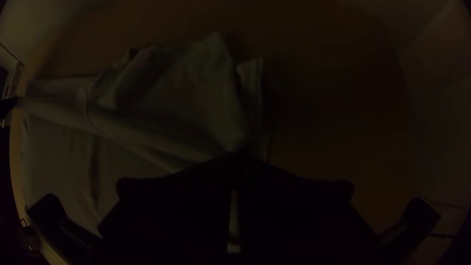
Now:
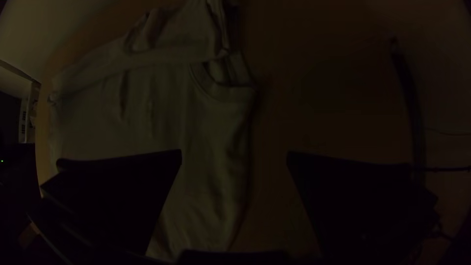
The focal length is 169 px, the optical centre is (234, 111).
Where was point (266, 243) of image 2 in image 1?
out of view
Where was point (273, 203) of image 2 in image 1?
out of view
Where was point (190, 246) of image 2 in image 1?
out of view
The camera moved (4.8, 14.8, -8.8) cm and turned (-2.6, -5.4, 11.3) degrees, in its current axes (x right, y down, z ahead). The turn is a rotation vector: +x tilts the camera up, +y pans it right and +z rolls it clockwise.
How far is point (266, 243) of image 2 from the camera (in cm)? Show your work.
Match in image 1: out of view, so can't triangulate
Depth by eye ~ 18.3 cm
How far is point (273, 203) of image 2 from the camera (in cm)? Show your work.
Match in image 1: out of view, so can't triangulate
Depth by eye ~ 19.5 cm
